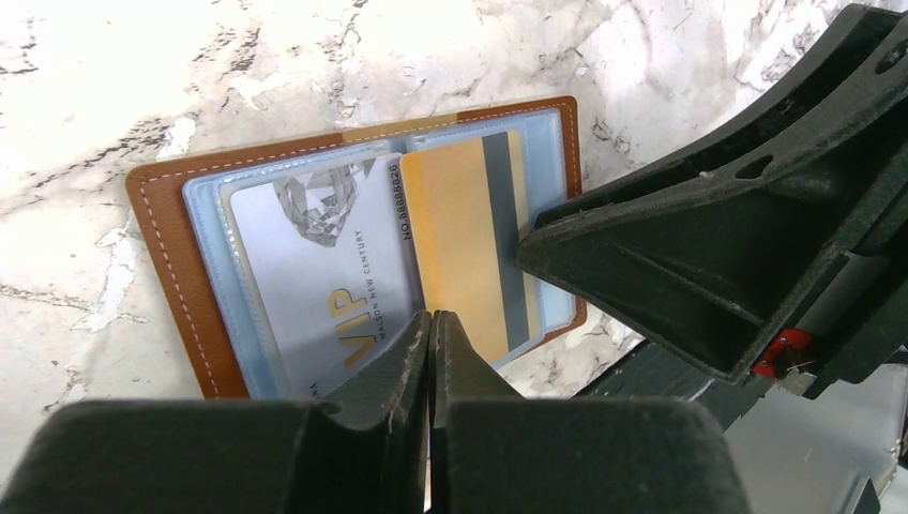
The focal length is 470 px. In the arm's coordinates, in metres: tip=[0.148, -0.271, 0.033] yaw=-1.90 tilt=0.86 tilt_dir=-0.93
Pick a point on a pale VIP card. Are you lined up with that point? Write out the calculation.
Pale VIP card: pixel (322, 222)
Spot straight below the gripper: (407, 306)
Offset right in the image ≈ -0.029 m
Offset up in the image ≈ 0.031 m
Image right, in the arm's axes = (cos(yaw), sin(yaw)) = (cos(-1.90), sin(-1.90)) = (-0.323, -0.946)
Image up, in the arm's axes = (-sin(yaw), cos(yaw)) = (0.946, -0.323)
Move = offset right · image right + offset up · image up = -0.029 · (-0.323, -0.946) + 0.031 · (0.946, -0.323) = (0.039, 0.017) m
New position = tip + move = (0.148, -0.271) + (0.039, 0.017) = (0.187, -0.254) m
Length of the move = √(0.039² + 0.017²) = 0.043 m
Lined up (within 0.02 m)? 0.043 ≥ 0.02, so no
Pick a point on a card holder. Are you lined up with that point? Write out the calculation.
Card holder: pixel (184, 214)
Spot straight below the gripper: (407, 306)
Offset right in the image ≈ -0.066 m
Offset up in the image ≈ 0.036 m
Image right, in the arm's axes = (cos(yaw), sin(yaw)) = (cos(-1.90), sin(-1.90)) = (-0.323, -0.946)
Image up, in the arm's axes = (-sin(yaw), cos(yaw)) = (0.946, -0.323)
Move = offset right · image right + offset up · image up = -0.066 · (-0.323, -0.946) + 0.036 · (0.946, -0.323) = (0.055, 0.051) m
New position = tip + move = (0.148, -0.271) + (0.055, 0.051) = (0.203, -0.220) m
Length of the move = √(0.055² + 0.051²) = 0.075 m
Lined up (within 0.02 m)? 0.075 ≥ 0.02, so no
